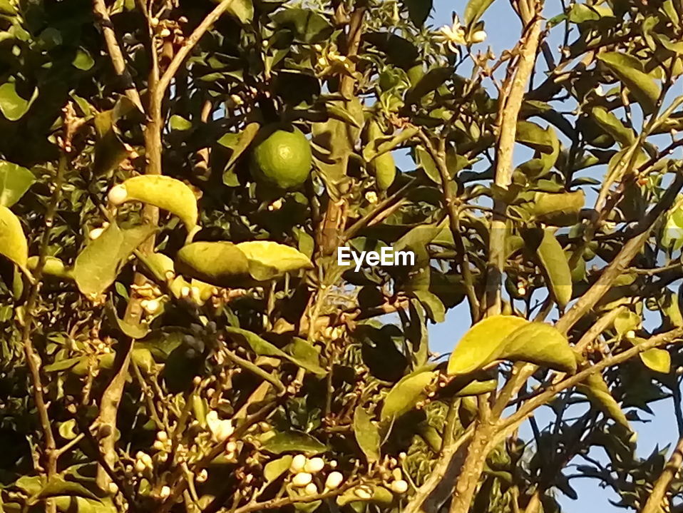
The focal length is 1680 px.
Could you tell me how far apart the yellow-green leaf at (x=160, y=195) and the brown branch at (x=30, y=316) really are? Measure in m. Just the number.

0.15

Estimate how far from the lens the brown branch at (x=30, y=316) is. Measure in m. Just the number.

1.38

